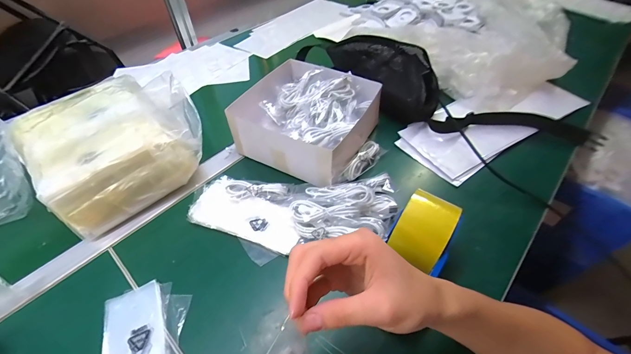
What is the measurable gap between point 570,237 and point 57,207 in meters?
1.308

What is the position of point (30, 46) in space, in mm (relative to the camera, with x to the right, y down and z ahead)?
(-1124, -518, 1129)

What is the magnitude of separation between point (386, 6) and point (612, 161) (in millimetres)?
817

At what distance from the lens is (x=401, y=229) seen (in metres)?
0.346

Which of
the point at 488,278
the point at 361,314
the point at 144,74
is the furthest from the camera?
the point at 144,74

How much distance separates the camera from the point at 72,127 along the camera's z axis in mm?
405

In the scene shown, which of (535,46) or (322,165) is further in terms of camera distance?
(535,46)

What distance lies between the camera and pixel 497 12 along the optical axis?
81.4 cm

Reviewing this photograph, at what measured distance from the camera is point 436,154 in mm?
509

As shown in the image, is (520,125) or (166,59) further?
(166,59)

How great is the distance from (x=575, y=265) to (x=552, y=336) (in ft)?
3.212

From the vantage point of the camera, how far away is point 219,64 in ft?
2.435

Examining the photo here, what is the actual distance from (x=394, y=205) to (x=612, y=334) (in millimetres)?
1139

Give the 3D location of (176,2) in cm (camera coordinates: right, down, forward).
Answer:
(-36.6, -45.9, 75.0)

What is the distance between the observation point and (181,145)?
0.424m

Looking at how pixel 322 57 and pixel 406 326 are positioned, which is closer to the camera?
pixel 406 326

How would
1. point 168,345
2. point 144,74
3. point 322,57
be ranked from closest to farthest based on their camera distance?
point 168,345
point 322,57
point 144,74

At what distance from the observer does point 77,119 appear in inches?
16.27

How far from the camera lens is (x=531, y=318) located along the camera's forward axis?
0.294 m

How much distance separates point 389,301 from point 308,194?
0.246 meters

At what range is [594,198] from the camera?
0.793 metres

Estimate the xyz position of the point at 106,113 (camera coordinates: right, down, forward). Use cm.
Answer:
(-30.5, -9.3, 41.9)

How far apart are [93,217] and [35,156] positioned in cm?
11.2
